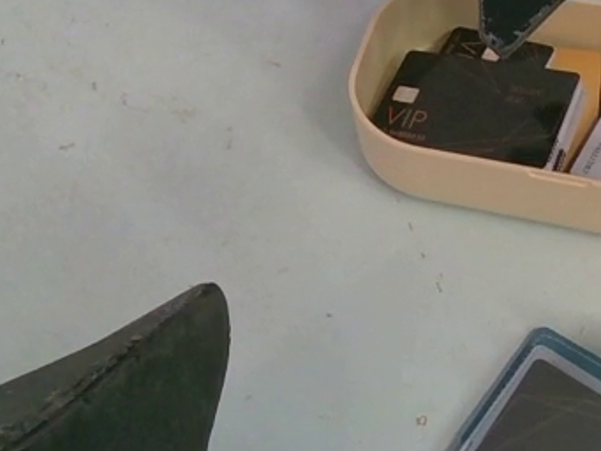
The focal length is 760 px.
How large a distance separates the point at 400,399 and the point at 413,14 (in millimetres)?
176

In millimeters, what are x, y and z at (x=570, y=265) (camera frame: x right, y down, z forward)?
(114, 17, 307)

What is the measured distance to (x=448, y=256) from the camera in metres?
0.32

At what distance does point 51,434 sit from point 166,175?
0.28 meters

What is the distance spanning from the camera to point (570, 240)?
0.31 metres

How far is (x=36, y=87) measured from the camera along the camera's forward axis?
15.92 inches

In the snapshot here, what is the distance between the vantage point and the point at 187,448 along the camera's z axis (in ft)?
0.43

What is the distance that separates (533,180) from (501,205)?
0.03 m

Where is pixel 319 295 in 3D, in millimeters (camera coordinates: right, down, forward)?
(10, 29, 320)

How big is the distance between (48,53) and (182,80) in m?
0.07

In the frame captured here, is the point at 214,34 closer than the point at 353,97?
No

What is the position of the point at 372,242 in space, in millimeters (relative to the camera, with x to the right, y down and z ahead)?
(32, 7, 328)

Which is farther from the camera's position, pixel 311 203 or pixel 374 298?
pixel 311 203

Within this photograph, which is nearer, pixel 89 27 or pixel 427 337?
pixel 427 337

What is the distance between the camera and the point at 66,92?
400mm

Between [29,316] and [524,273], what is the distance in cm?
20.5

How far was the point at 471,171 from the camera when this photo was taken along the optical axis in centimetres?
29.5

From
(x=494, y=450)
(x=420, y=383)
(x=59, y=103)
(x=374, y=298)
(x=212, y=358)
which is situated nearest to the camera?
(x=212, y=358)

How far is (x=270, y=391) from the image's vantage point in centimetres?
30.3

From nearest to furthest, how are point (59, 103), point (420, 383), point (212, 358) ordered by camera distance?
point (212, 358) → point (420, 383) → point (59, 103)

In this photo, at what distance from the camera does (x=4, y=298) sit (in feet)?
1.13

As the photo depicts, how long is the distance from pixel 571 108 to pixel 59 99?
24.8cm

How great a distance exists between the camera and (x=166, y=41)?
408 millimetres
